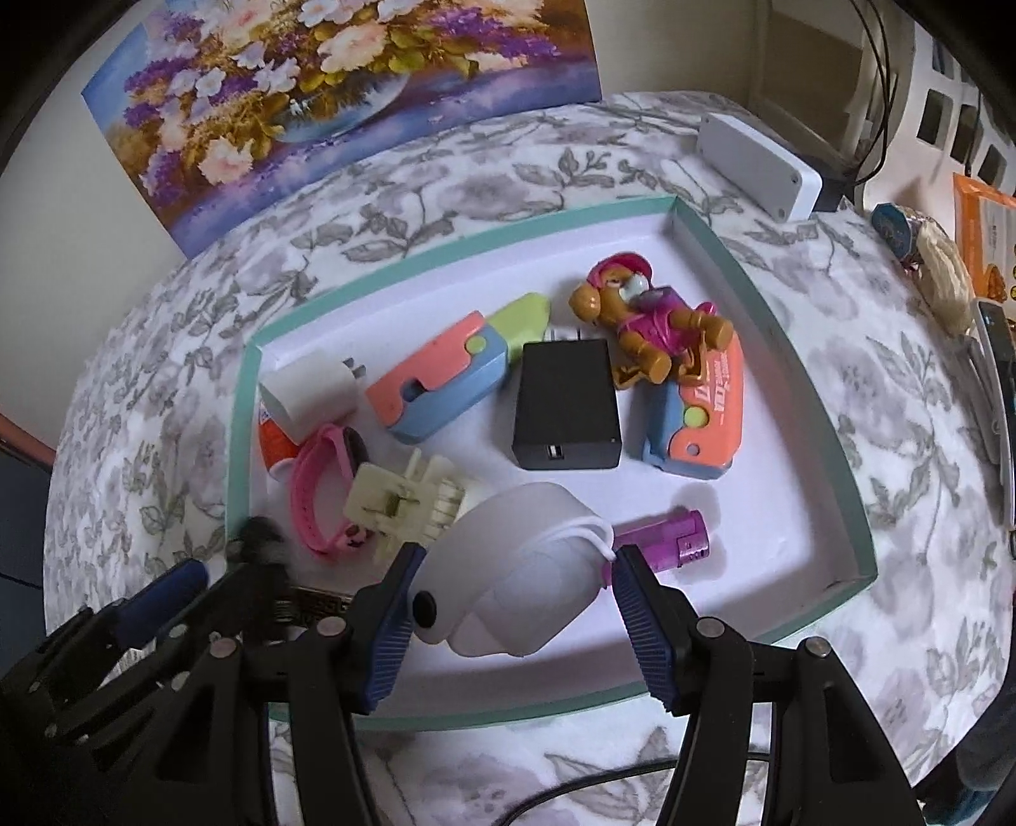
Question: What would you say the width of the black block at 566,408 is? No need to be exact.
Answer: About 4 centimetres across.

